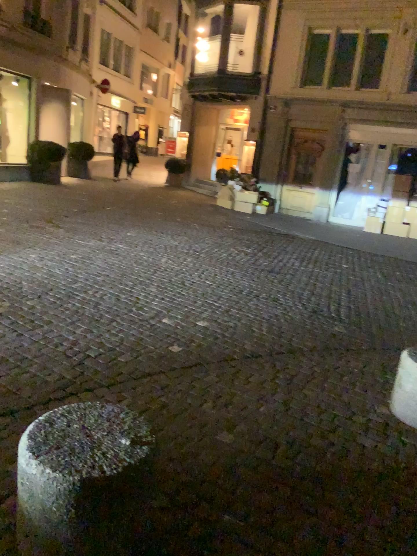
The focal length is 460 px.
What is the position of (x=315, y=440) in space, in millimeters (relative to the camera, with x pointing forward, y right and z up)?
(2496, 581, -916)

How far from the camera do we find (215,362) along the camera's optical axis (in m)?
3.33

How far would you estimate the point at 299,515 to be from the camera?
193cm

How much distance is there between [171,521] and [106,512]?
39 centimetres

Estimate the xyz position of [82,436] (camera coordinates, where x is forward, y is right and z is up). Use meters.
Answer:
(1.64, -0.45, -0.59)

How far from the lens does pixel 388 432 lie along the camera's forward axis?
8.79 ft

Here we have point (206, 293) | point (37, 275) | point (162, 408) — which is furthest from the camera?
point (206, 293)

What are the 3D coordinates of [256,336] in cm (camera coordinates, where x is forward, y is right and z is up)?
(393, 42, -55)

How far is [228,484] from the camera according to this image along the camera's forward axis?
207cm

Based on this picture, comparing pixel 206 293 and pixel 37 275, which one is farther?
pixel 206 293

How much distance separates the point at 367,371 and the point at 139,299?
213 cm

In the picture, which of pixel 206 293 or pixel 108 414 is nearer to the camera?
pixel 108 414

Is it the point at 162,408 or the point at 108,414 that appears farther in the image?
the point at 162,408

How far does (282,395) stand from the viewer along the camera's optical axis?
2.96 metres

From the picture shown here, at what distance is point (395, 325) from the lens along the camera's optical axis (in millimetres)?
4719

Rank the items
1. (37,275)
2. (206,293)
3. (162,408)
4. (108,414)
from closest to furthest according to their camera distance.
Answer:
(108,414), (162,408), (37,275), (206,293)

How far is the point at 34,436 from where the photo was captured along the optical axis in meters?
1.61

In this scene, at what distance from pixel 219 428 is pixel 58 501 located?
117cm

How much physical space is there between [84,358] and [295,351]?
1651 mm

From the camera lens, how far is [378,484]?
2197 millimetres

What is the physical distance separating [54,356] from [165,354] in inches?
30.2

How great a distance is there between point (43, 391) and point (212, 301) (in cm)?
227

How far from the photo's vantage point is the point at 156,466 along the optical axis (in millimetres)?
1704
